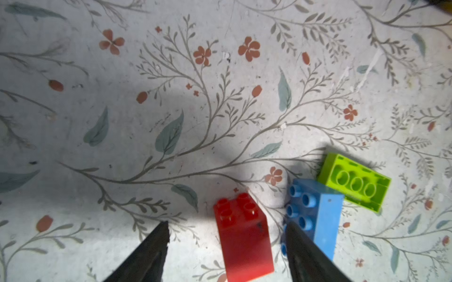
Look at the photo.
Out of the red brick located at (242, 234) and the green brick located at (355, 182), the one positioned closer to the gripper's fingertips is the red brick.
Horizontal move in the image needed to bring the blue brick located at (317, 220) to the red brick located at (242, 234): left.
